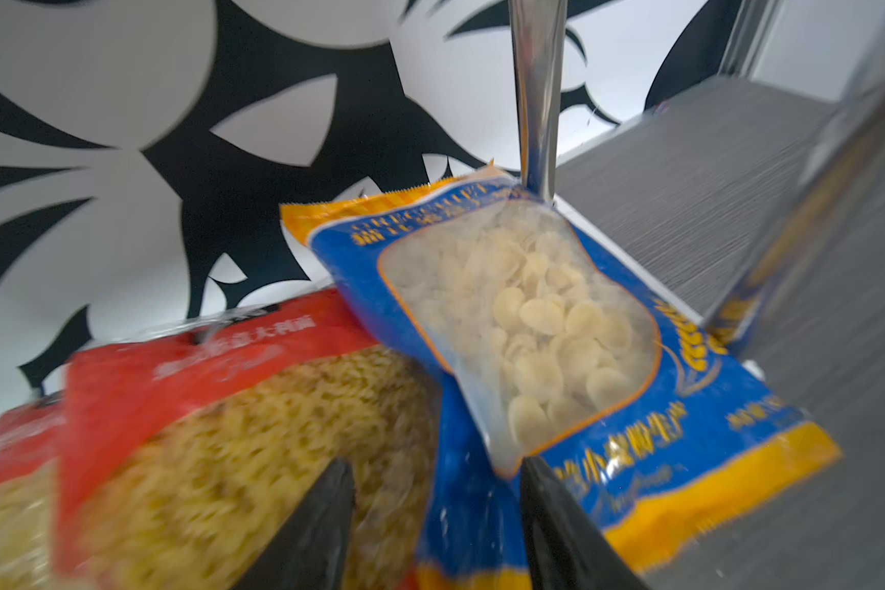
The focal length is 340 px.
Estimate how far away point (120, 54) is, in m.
0.250
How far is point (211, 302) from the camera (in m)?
0.386
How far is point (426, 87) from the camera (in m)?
0.355
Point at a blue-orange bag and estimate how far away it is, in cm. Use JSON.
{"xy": [596, 382], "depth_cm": 13.4}
